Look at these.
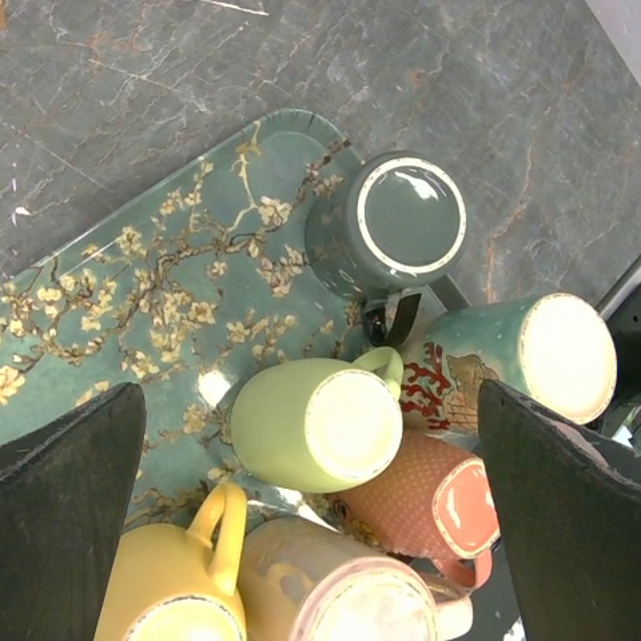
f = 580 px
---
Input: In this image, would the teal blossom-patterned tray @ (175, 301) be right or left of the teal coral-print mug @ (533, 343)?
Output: left
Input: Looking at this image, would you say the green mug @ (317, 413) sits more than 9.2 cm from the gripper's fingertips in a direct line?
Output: yes
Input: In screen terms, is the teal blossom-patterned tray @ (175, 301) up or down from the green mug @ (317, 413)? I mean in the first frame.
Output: up
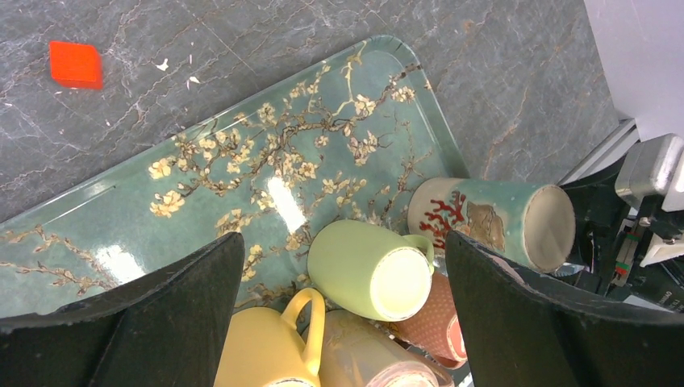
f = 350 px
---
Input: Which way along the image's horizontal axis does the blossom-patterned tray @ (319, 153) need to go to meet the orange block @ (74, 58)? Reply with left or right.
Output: left
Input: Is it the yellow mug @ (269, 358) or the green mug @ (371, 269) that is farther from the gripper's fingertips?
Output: the yellow mug
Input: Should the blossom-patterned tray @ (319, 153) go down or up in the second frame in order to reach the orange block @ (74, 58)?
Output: up
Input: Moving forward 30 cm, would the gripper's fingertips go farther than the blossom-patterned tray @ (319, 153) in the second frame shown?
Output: yes
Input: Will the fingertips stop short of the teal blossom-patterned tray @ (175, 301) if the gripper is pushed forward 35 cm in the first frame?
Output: no
